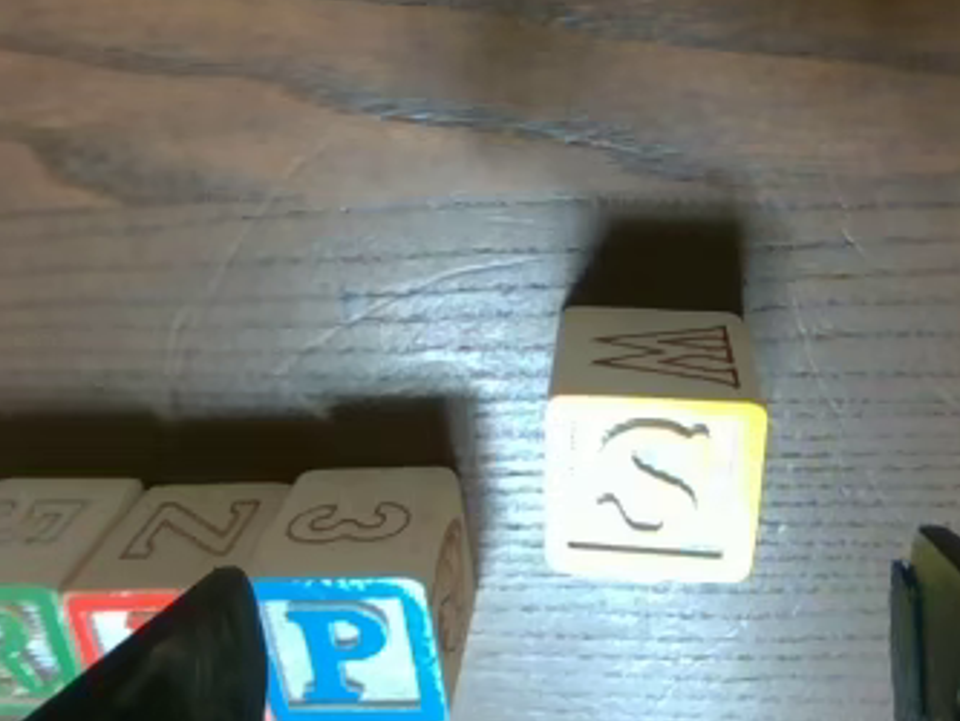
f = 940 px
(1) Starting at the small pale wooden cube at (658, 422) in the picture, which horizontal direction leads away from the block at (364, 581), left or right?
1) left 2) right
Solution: 2
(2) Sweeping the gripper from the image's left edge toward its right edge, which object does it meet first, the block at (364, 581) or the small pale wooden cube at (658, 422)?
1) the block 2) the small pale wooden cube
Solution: 1
